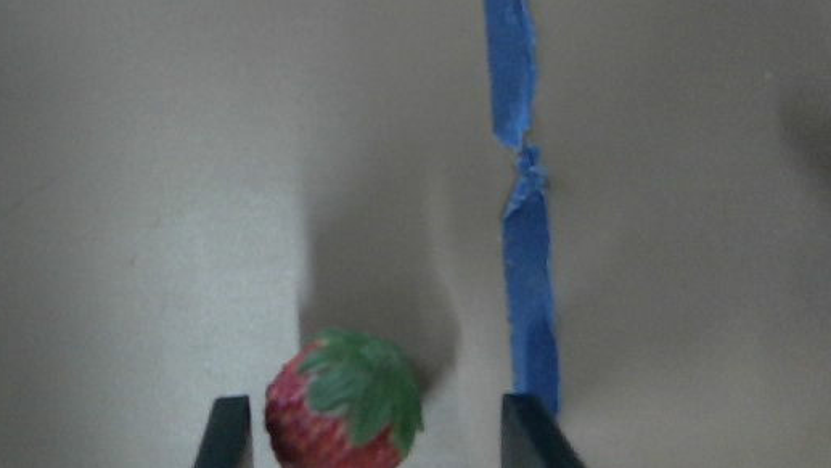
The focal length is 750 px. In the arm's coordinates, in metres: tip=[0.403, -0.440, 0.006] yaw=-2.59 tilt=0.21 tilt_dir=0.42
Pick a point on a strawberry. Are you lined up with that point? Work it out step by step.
Strawberry: pixel (346, 439)
Spot straight below the gripper: (375, 437)
Offset right in the picture ≈ -0.002 m
Offset up in the picture ≈ 0.007 m
Picture right, in the arm's axes = (cos(yaw), sin(yaw)) = (cos(-2.59), sin(-2.59)) = (-0.852, -0.524)
Picture up, in the arm's axes = (-sin(yaw), cos(yaw)) = (0.524, -0.852)
Move = offset right × picture right + offset up × picture up = -0.002 × (-0.852, -0.524) + 0.007 × (0.524, -0.852) = (0.005, -0.005) m
Goal = tip + move = (0.403, -0.440) + (0.005, -0.005) = (0.408, -0.445) m
Distance to move = √(0.005² + (-0.005)²) = 0.007 m
Lined up (within 0.02 m)? 0.007 < 0.02, so yes
